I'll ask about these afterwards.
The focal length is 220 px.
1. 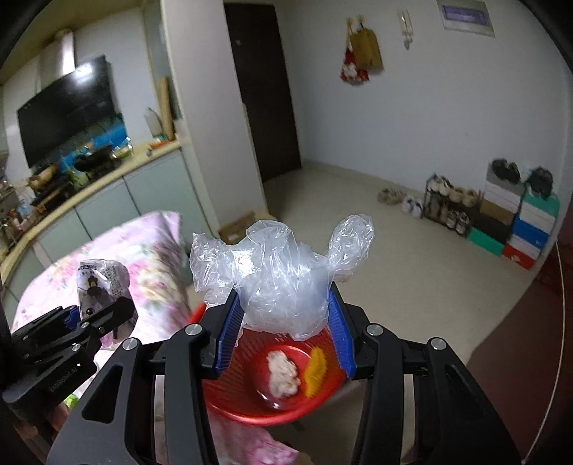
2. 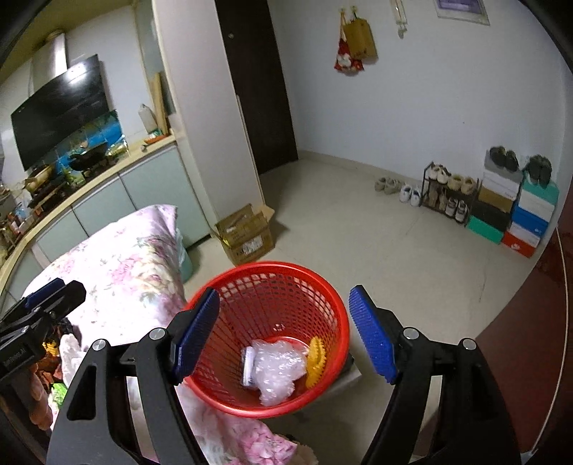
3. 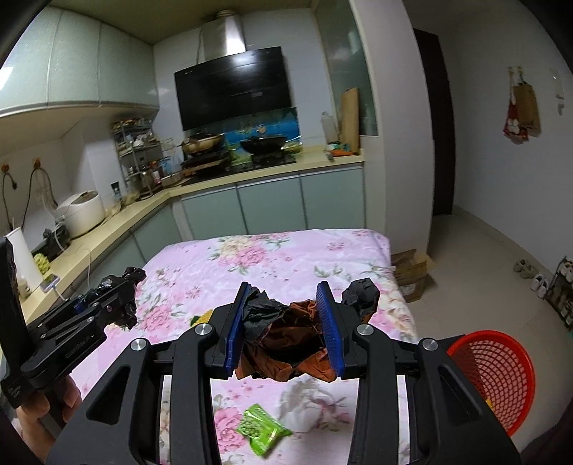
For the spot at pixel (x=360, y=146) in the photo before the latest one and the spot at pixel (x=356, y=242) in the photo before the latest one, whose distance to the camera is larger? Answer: The spot at pixel (x=360, y=146) in the photo before the latest one
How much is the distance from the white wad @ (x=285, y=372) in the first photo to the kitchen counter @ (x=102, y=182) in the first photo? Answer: ~49.8 inches
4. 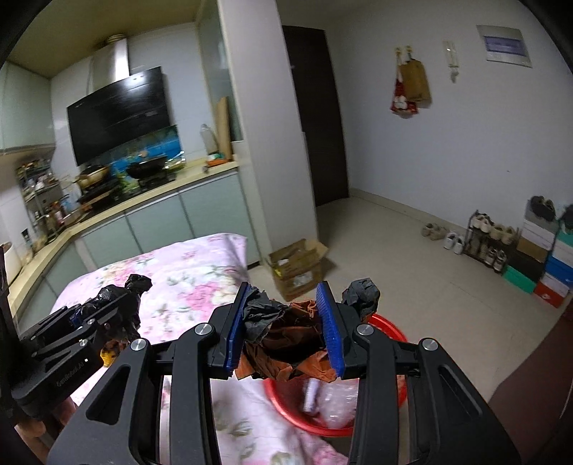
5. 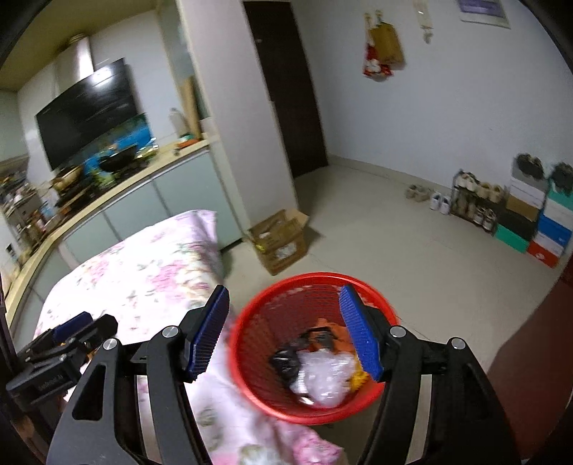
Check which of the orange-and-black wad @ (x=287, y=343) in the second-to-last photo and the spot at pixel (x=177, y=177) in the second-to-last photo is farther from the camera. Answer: The spot at pixel (x=177, y=177) in the second-to-last photo
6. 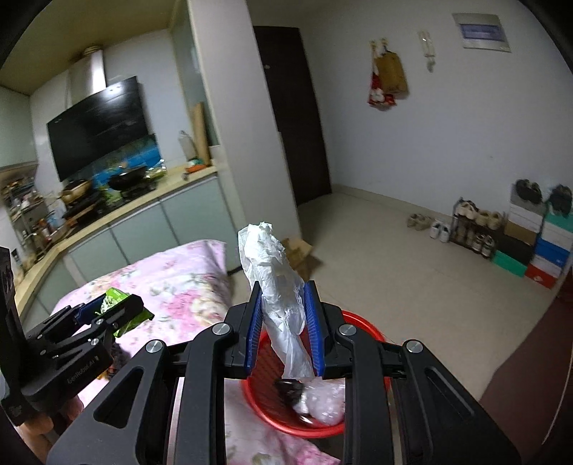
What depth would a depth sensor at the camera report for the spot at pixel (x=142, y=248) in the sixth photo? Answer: ~44.6 inches
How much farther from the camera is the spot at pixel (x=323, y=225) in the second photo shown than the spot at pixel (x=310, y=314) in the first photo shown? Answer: 51.9 inches
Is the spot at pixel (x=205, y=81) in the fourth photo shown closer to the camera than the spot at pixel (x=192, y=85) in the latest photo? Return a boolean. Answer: False
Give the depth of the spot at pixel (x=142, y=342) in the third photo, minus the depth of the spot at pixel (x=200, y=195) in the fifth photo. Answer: -47.0 inches
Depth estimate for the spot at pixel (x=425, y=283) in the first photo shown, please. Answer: ~38.1 inches
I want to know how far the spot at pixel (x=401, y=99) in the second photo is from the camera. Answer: ~48.8 inches
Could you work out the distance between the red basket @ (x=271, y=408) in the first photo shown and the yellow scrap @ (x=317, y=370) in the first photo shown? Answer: ~3.8 inches
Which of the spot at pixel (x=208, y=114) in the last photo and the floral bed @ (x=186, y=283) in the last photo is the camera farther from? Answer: The spot at pixel (x=208, y=114) in the last photo
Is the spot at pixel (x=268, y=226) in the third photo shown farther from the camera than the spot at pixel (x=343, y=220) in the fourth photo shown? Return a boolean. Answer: False
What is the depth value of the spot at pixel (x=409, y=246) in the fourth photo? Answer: ~58.1 inches
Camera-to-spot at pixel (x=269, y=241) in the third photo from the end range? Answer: ~49.3 inches
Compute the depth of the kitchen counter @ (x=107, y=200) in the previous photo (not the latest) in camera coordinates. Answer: ~36.9 inches
